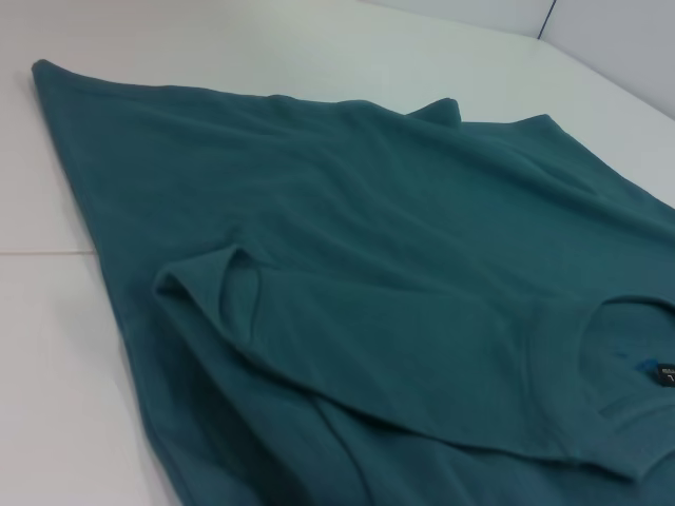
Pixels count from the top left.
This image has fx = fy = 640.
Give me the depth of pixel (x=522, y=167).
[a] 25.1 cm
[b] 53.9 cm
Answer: [b]
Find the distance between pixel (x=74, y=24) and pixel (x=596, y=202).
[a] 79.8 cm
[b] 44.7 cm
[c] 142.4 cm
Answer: [b]
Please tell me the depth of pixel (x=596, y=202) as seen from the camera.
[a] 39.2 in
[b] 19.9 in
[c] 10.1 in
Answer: [b]
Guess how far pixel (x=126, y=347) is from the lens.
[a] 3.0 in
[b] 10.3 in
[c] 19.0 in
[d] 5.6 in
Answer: [b]
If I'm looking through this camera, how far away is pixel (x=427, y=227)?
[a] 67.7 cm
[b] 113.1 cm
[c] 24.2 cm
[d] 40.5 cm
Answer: [d]
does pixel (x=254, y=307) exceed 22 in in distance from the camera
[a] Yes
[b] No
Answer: [b]
